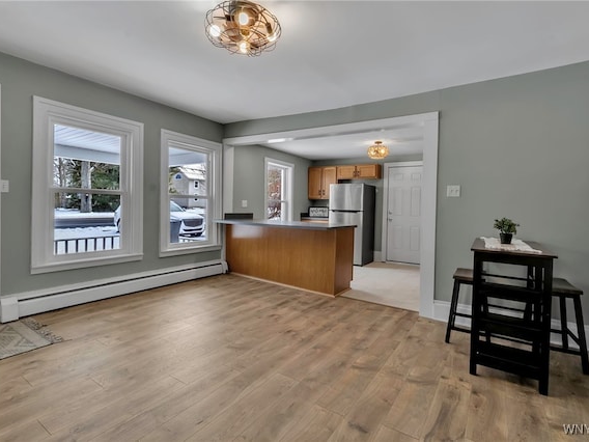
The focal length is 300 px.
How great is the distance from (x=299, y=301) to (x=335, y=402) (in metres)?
1.87

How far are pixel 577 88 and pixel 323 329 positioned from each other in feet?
9.77

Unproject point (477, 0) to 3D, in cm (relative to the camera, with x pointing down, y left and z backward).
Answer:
(-133, -110, -184)

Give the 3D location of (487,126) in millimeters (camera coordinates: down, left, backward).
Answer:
(-902, -1838, -2899)

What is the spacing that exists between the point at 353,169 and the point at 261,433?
5.84 metres

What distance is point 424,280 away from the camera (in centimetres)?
320

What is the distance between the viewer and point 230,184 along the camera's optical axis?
196 inches

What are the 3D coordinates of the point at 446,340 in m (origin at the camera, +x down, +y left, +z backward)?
(1.02, -1.29, -2.59)

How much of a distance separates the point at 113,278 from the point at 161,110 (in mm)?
2180

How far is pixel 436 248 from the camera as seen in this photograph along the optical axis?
3148mm

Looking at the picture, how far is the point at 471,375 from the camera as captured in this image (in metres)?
2.07

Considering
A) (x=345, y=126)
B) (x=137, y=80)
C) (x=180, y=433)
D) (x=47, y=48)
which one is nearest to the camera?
(x=180, y=433)

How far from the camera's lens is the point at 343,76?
2943mm

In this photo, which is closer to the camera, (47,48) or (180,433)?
(180,433)

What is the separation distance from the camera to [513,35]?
218cm

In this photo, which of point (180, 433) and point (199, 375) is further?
point (199, 375)

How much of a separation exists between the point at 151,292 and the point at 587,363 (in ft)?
13.6

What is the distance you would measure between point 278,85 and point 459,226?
2.35 m

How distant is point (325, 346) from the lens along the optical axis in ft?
8.03

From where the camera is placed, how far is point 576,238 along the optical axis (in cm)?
257

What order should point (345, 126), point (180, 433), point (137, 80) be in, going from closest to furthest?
point (180, 433) → point (137, 80) → point (345, 126)

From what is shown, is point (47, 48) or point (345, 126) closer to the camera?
point (47, 48)

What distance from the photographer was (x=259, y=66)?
110 inches
